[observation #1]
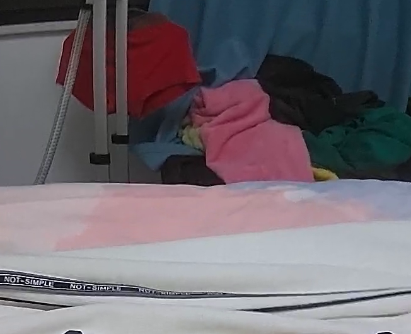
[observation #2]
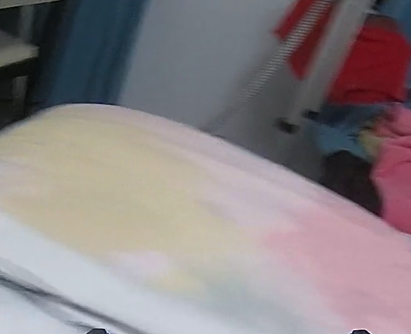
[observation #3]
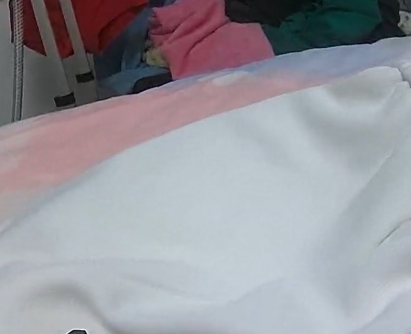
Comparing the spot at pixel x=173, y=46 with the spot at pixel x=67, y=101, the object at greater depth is the spot at pixel x=173, y=46.
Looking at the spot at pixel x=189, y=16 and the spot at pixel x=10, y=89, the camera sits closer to the spot at pixel x=189, y=16.
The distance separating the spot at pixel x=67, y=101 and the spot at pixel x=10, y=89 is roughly 24.1in.
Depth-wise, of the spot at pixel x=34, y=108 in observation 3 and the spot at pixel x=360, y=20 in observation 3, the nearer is the spot at pixel x=360, y=20 in observation 3.
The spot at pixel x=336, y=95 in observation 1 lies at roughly 56.7in from the camera.
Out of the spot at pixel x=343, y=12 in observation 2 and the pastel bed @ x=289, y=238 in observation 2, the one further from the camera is the spot at pixel x=343, y=12 in observation 2.
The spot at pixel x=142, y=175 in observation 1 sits 60.4in from the camera.
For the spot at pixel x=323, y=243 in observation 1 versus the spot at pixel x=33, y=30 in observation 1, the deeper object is the spot at pixel x=33, y=30 in observation 1.
